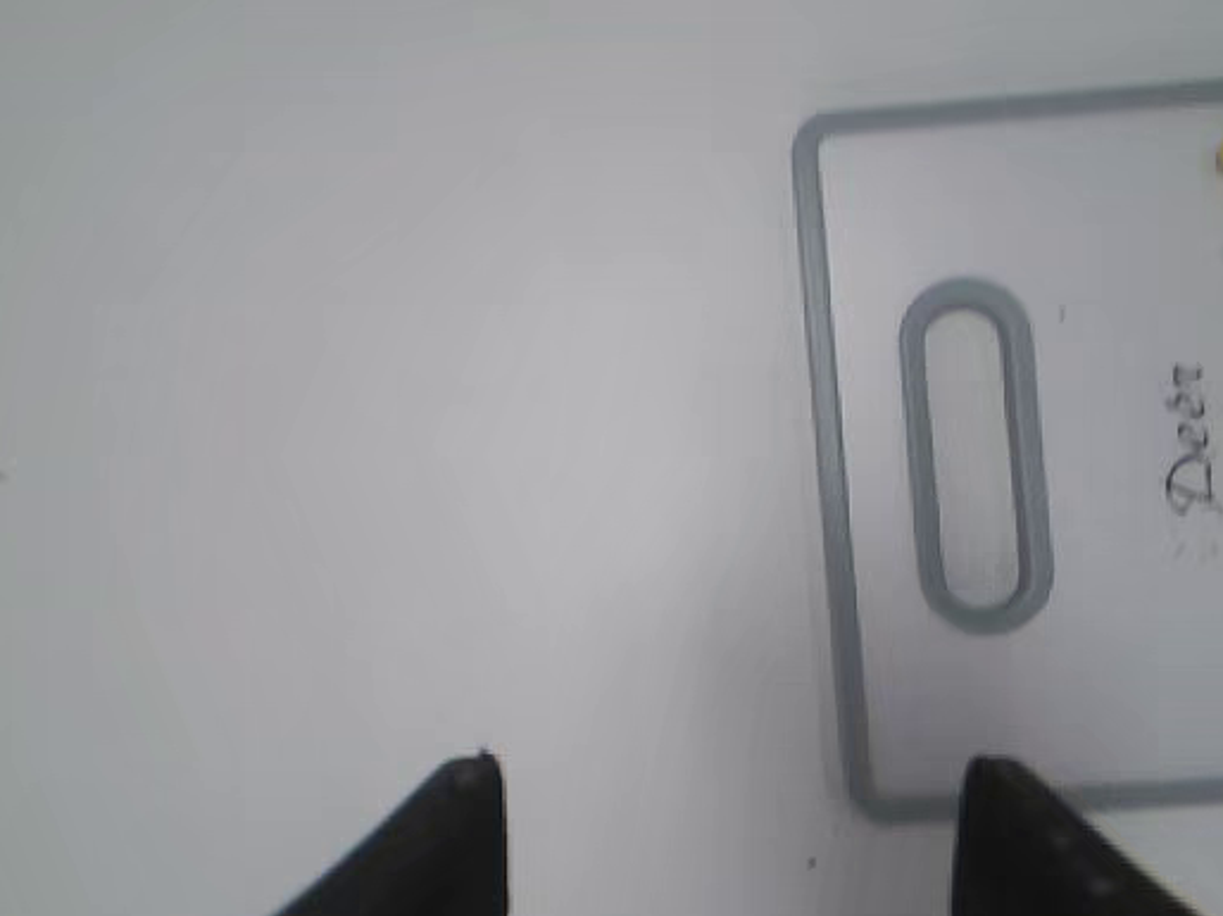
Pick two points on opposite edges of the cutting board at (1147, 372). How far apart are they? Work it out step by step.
Physical span ≈ 21.2 cm
Edge pixels: (1126, 92), (1179, 799)
Span in pixels = √((1179 − 1126)² + (799 − 92)²) = 709 px
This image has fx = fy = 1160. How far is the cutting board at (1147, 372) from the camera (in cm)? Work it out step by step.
Distance from the camera = focal length × physical span / span in pixels = 1160 × 21.2 / 709 = 34.7 cm
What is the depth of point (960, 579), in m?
0.356
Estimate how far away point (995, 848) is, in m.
0.104
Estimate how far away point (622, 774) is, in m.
0.363
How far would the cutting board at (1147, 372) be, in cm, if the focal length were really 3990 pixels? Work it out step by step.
Distance from the camera = focal length × physical span / span in pixels = 3990 × 21.2 / 709 = 119.3 cm
